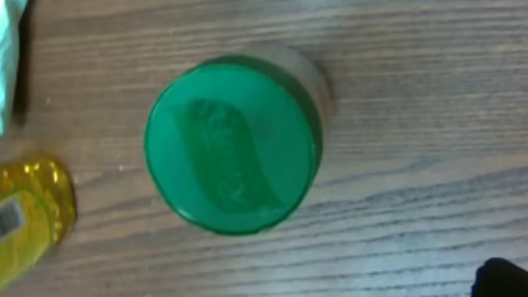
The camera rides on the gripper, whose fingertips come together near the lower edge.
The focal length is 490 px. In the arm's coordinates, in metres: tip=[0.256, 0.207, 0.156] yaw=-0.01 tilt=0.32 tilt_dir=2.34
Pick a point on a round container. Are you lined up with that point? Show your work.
Round container: pixel (236, 129)
Spot straight below the gripper: (294, 156)
Offset right in the image: about -0.020 m
Offset up in the image: about 0.009 m
Image right, in the arm's axes = (cos(yaw), sin(yaw)) = (cos(-0.01), sin(-0.01)) = (1.000, -0.010)
Image up, in the arm's axes = (-sin(yaw), cos(yaw)) = (0.010, 1.000)
Move = offset right * image right + offset up * image up = -0.020 * (1.000, -0.010) + 0.009 * (0.010, 1.000) = (-0.020, 0.009) m
New position = tip + move = (0.256, 0.207) + (-0.020, 0.009) = (0.236, 0.216) m
Distance to move = sqrt((-0.020)^2 + 0.009^2) = 0.022 m
Lined up (within 0.02 m)? 0.022 >= 0.02, so no
